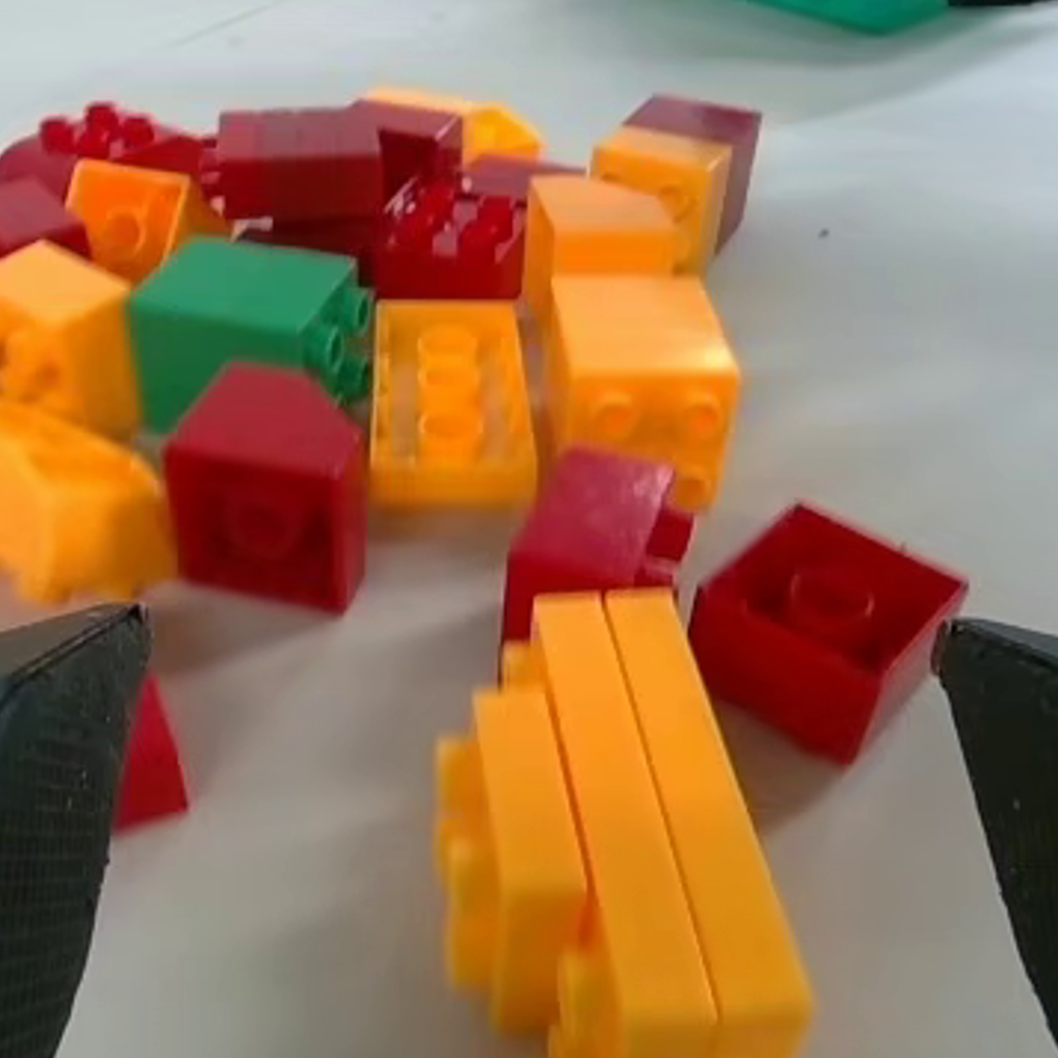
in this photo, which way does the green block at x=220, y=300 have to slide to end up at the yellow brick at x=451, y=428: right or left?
right
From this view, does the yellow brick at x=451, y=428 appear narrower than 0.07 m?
Yes
